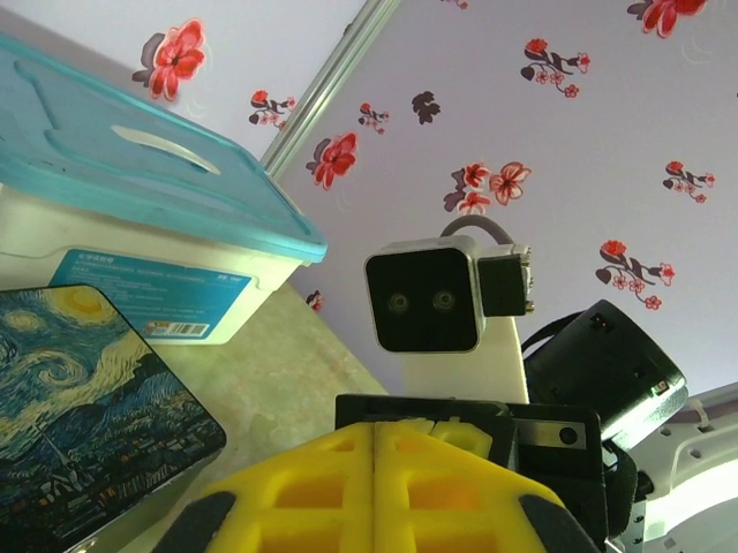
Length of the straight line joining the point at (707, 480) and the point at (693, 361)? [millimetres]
My estimate is 442 millimetres.
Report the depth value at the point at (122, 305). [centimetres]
Estimated at 40.8 centimetres.
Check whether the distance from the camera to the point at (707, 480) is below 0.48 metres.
Yep.
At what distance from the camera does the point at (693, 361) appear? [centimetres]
Roughly 62.8 centimetres from the viewpoint.
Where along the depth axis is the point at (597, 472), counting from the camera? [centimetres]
The depth is 15.8 centimetres.
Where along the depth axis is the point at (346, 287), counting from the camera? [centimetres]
Approximately 84.8 centimetres.
